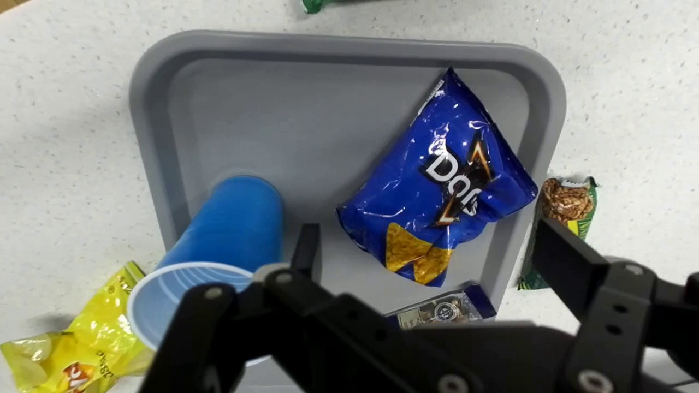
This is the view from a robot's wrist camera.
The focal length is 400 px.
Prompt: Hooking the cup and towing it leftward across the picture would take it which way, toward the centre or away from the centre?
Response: away from the centre

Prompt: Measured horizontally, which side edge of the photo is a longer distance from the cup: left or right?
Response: right

